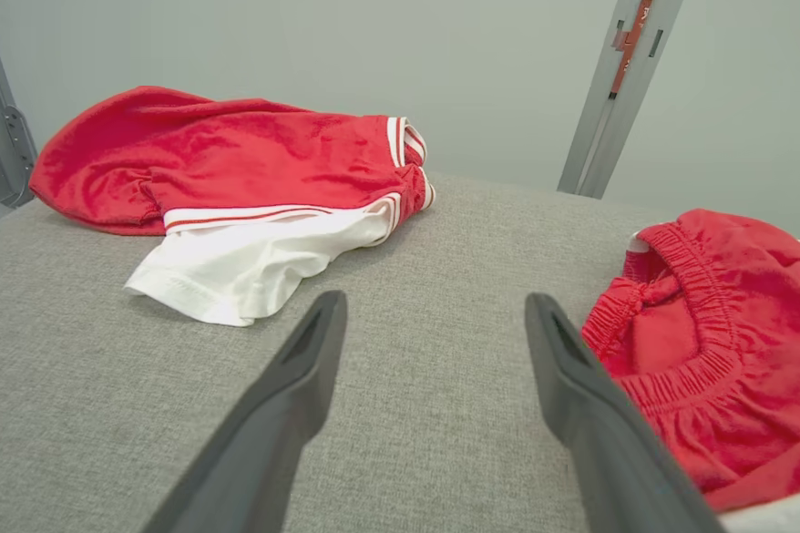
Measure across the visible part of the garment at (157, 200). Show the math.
True size ≈ 24.5 cm
Opposite edges: (30, 184), (392, 230)
Apparent size = sqrt((392 - 30)^2 + (230 - 184)^2) = 365 px
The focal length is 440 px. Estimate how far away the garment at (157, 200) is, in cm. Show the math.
Depth = focal length * true size / apparent size = 440 * 24.5 / 365 = 29.5 cm
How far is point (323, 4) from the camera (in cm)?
63.0
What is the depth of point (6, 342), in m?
0.21
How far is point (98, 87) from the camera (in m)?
0.73
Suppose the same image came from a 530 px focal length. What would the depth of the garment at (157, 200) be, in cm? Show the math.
Depth = focal length * true size / apparent size = 530 * 24.5 / 365 = 35.6 cm
